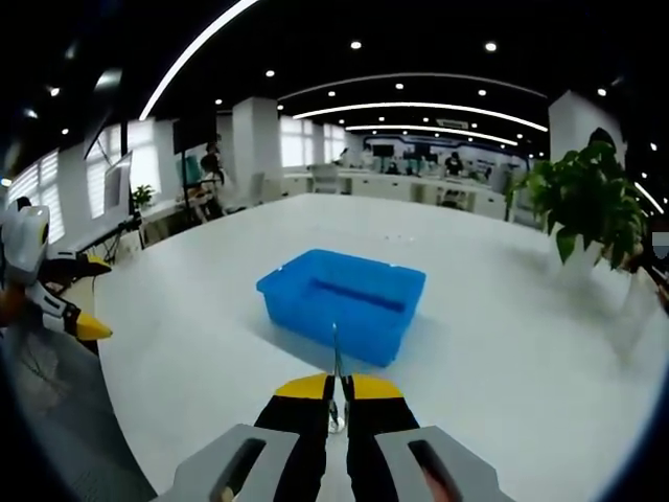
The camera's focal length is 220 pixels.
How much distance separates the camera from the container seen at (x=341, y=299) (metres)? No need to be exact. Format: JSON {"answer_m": 0.3}
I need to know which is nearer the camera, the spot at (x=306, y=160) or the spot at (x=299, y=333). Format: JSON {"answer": "spot at (x=299, y=333)"}
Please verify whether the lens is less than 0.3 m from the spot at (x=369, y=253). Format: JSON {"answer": false}
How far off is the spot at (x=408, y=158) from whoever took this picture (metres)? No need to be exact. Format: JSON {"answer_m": 4.6}
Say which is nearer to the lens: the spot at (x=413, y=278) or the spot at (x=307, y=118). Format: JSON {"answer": "spot at (x=413, y=278)"}
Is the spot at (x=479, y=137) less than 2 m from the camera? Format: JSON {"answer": false}
